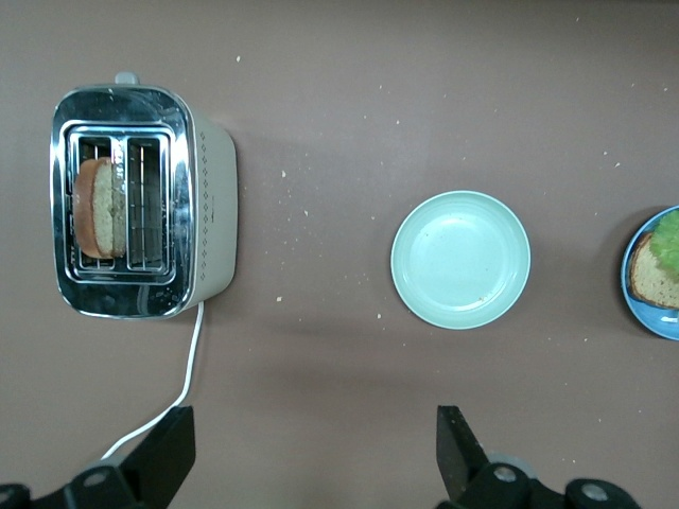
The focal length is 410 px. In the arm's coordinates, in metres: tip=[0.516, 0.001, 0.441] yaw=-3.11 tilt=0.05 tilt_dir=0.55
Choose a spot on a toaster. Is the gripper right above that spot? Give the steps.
Toaster: at (173, 159)
Where the gripper would land: (348, 267)
Gap right in the image ≈ -0.174 m
Gap up in the image ≈ 0.138 m
Image right, in the arm's axes = (cos(yaw), sin(yaw)) = (cos(-3.11), sin(-3.11)) = (-1.000, -0.032)
Image up, in the arm's axes = (-sin(yaw), cos(yaw)) = (0.032, -1.000)
Move = gap right × image right + gap up × image up = -0.174 × (-1.000, -0.032) + 0.138 × (0.032, -1.000) = (0.178, -0.132) m
Goal = tip + move = (0.516, 0.001) + (0.178, -0.132) = (0.694, -0.131) m
Length of the move = √(0.178² + (-0.132)²) = 0.222 m
Lined up (within 0.02 m)? 0.222 ≥ 0.02, so no
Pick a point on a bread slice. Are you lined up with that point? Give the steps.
Bread slice: at (100, 222)
Where the gripper would land: (348, 267)
Gap right in the image ≈ -0.238 m
Gap up in the image ≈ 0.076 m
Image right, in the arm's axes = (cos(yaw), sin(yaw)) = (cos(-3.11), sin(-3.11)) = (-1.000, -0.032)
Image up, in the arm's axes = (-sin(yaw), cos(yaw)) = (0.032, -1.000)
Move = gap right × image right + gap up × image up = -0.238 × (-1.000, -0.032) + 0.076 × (0.032, -1.000) = (0.240, -0.068) m
Goal = tip + move = (0.516, 0.001) + (0.240, -0.068) = (0.756, -0.067) m
Length of the move = √(0.240² + (-0.068)²) = 0.249 m
Lined up (within 0.02 m)? 0.249 ≥ 0.02, so no
